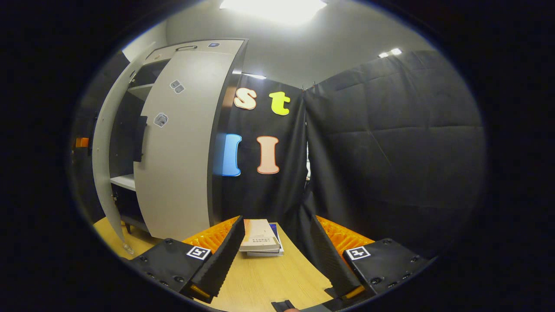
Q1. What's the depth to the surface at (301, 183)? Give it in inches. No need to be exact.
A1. The surface at (301, 183) lies at roughly 45 inches from the camera.

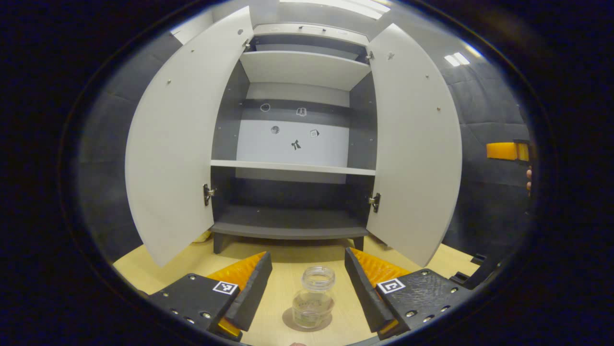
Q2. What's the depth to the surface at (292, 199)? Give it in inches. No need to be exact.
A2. The surface at (292, 199) lies at roughly 25 inches from the camera.

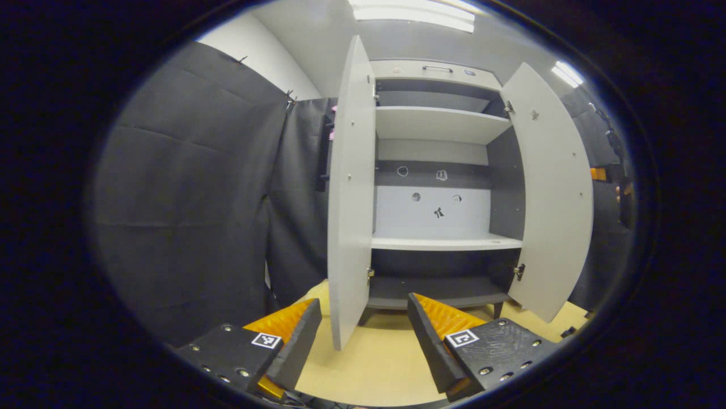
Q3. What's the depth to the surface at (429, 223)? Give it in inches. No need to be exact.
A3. The surface at (429, 223) lies at roughly 30 inches from the camera.

